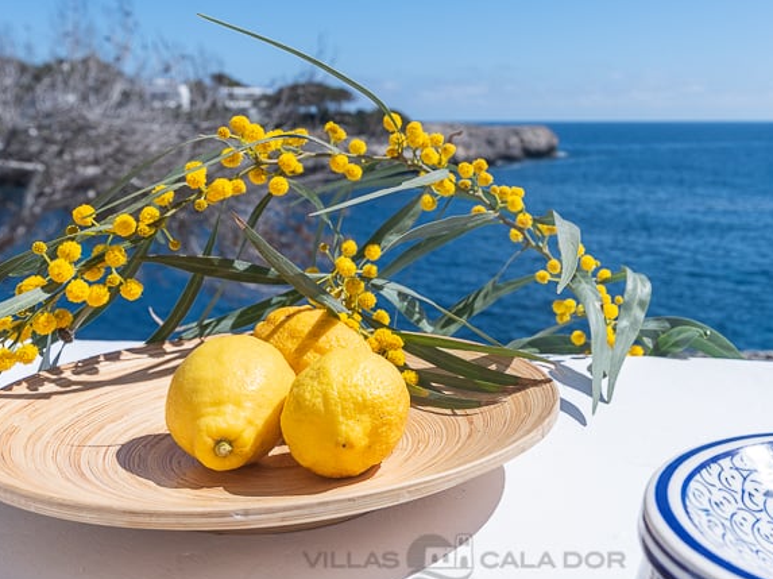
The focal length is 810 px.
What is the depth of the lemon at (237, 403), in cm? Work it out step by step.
Edges: (228, 334), (228, 471)
Physical span ≈ 10.0 cm
Apparent span = 471 - 334 = 137 px
Depth = focal length * physical span / apparent span = 810 * 10.0 / 137 = 59.1 cm
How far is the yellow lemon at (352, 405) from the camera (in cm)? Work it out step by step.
Edges: (280, 414), (409, 414)
Physical span ≈ 9.1 cm
Apparent span = 409 - 280 = 129 px
Depth = focal length * physical span / apparent span = 810 * 9.1 / 129 = 57.1 cm
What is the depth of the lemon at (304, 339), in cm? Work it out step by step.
Edges: (252, 334), (361, 335)
Physical span ≈ 9.4 cm
Apparent span = sqrt((361 - 252)^2 + (335 - 334)^2) = 109 px
Depth = focal length * physical span / apparent span = 810 * 9.4 / 109 = 69.9 cm
